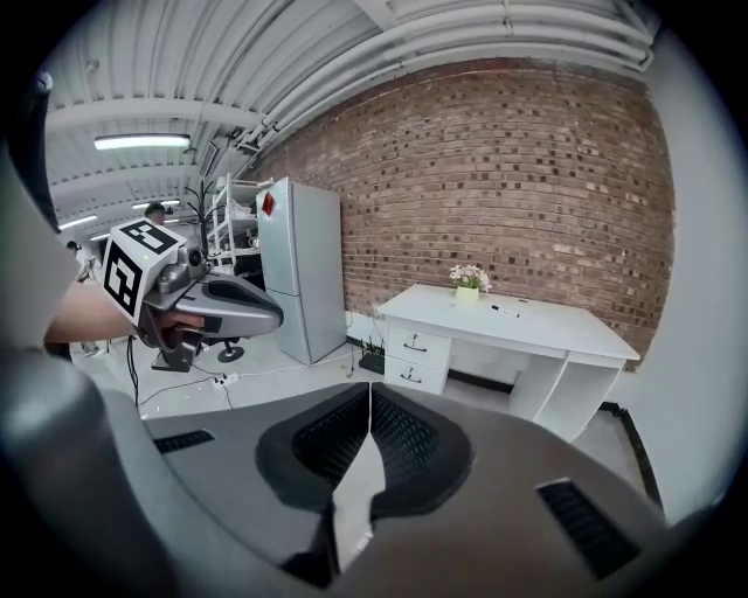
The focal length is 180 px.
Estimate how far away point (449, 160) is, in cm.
100.1
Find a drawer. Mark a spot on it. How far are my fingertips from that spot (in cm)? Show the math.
Where the fingertips would meet: at (360, 380), depth ≈ 10.7 cm
Drawer: at (409, 346), depth ≈ 88.0 cm
Ahead = object depth - fingertip depth = 88.0 - 10.7 = 77.3 cm
Right of the fingertips ≈ 20.3 cm
Down from the fingertips ≈ 19.8 cm
Straight-line distance = √(ahead² + right² + down²) = √(77.3² + 20.3² + 19.8²) = 82.3 cm
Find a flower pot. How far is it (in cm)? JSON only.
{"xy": [465, 296], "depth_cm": 92.9}
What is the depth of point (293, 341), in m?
1.550
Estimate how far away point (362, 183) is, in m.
1.426
